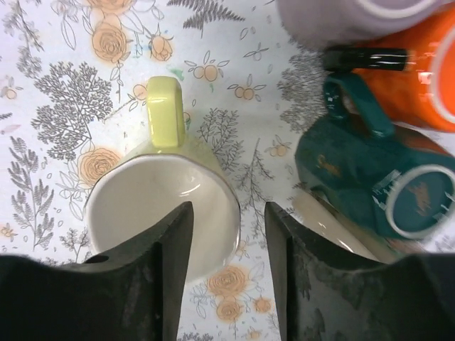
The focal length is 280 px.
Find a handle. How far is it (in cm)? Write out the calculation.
Location: (165, 104)
Endpoints: (162, 76), (168, 147)
Size in the image = sqrt((168 - 162)^2 + (147 - 76)^2) = 71 px
Real size: about 3.8 cm
Distance from the camera = focal length * real size / size in the image = 280 * 3.8 / 71 = 15.0 cm
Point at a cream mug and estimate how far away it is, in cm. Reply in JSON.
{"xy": [173, 170], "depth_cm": 24.2}
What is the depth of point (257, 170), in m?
0.265
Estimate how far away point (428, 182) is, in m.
0.160
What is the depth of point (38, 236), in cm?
26.2
